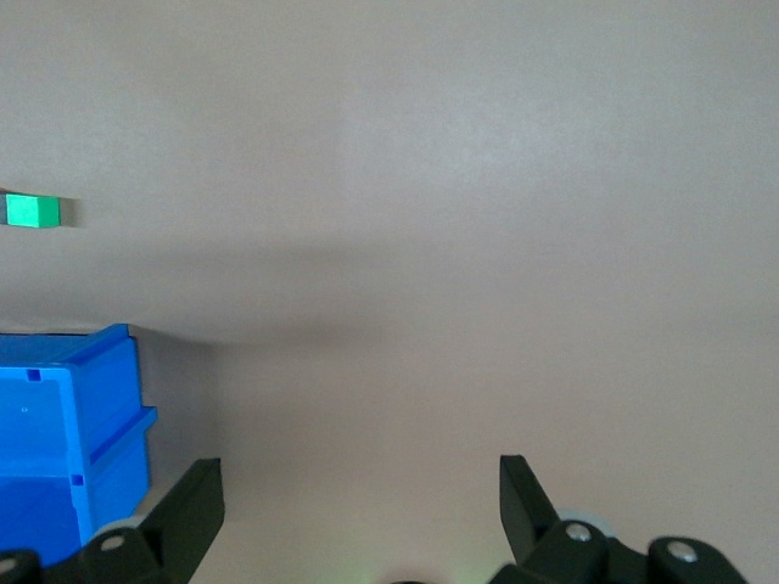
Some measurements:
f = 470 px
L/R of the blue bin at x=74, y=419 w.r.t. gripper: Left
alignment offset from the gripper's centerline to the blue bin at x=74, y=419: Left: 30.3 cm, then down: 10.0 cm
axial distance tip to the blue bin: 29.5 cm
